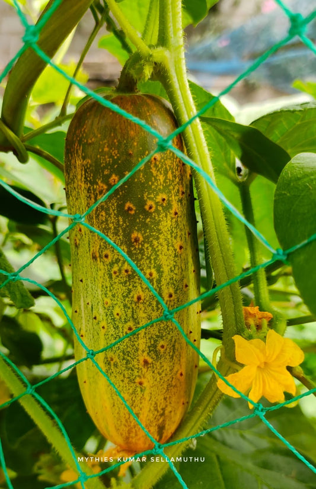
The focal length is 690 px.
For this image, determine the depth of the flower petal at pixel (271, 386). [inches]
12.3in.
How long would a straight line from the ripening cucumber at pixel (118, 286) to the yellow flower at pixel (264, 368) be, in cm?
8.3cm.
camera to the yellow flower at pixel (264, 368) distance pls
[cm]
31.5cm.
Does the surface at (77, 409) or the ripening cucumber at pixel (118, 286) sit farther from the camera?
The surface at (77, 409).
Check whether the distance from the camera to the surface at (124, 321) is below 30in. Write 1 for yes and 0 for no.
1
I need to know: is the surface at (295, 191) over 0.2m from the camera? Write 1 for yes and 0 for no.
1
